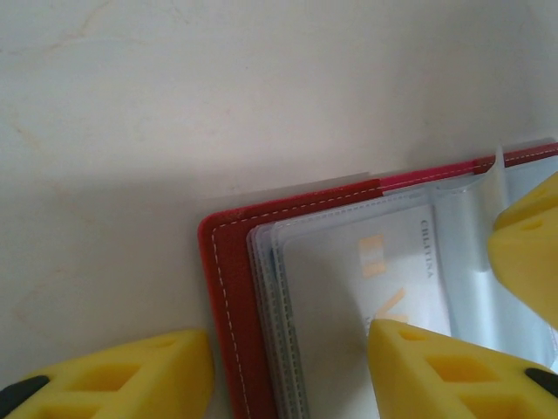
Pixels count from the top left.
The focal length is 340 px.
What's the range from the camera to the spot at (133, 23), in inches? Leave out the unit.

3.0

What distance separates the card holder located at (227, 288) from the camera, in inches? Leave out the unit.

3.2

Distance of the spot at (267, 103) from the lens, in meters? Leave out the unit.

0.089

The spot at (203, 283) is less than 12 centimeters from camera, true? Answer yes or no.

Yes

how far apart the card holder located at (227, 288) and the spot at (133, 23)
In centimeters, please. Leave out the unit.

6.4

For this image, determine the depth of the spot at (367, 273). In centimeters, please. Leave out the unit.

9.1

